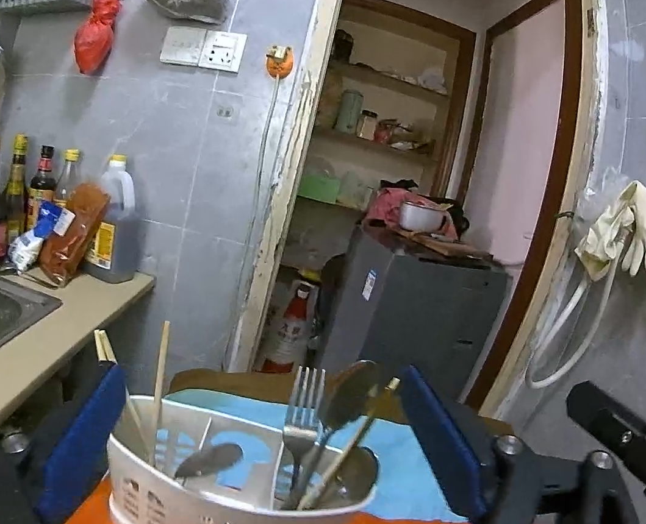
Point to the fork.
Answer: (302, 415)
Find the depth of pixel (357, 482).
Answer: Around 22.6 cm.
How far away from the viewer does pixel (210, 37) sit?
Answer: Around 63.0 cm.
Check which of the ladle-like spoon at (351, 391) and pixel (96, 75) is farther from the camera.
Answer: Pixel (96, 75).
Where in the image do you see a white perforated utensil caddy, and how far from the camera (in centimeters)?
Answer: (239, 510), 18.0 cm
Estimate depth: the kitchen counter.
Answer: Around 31.7 cm.
